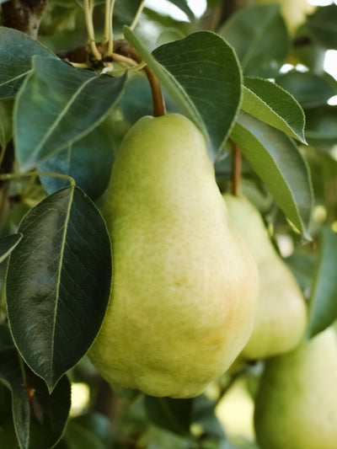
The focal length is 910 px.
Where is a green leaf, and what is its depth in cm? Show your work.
Location: (58, 282)
Endpoints: (48, 387), (70, 186)
Span in the image = sqrt((70 - 48)^2 + (387 - 186)^2) = 202 px
True span ≈ 7.2 cm
Distance = focal length * true span / span in the image = 910 * 7.2 / 202 = 32.4 cm
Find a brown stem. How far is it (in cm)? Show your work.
Location: (149, 73)
Endpoints: (121, 40), (165, 112)
Span in the image = sqrt((165 - 121)^2 + (112 - 40)^2) = 84 px
True span ≈ 3.3 cm
Distance = focal length * true span / span in the image = 910 * 3.3 / 84 = 35.8 cm
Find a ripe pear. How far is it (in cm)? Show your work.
Location: (173, 265)
Endpoints: (165, 116), (178, 397)
Span in the image = sqrt((178 - 165)^2 + (397 - 116)^2) = 281 px
True span ≈ 10.1 cm
Distance = focal length * true span / span in the image = 910 * 10.1 / 281 = 32.7 cm
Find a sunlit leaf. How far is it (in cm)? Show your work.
Location: (274, 106)
Endpoints: (244, 82), (304, 137)
Span in the image = sqrt((304 - 244)^2 + (137 - 82)^2) = 81 px
True span ≈ 2.9 cm
Distance = focal length * true span / span in the image = 910 * 2.9 / 81 = 32.6 cm
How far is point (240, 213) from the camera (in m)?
0.446
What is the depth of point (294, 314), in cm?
43.3
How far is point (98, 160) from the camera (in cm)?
39.8
